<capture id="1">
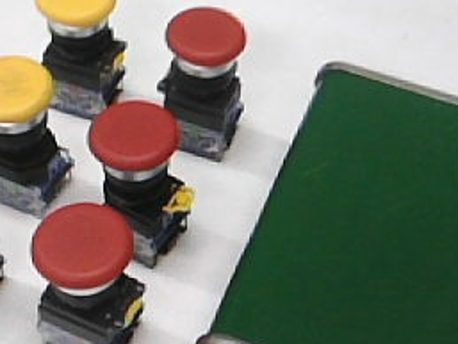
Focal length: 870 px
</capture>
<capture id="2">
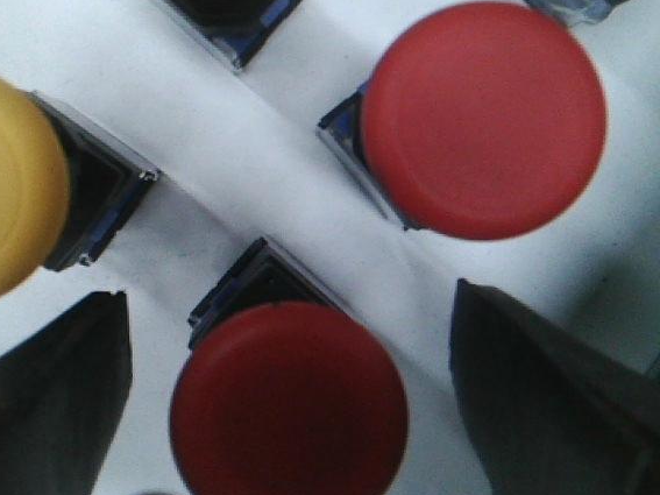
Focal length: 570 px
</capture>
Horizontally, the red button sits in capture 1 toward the left.
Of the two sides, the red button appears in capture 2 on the right.
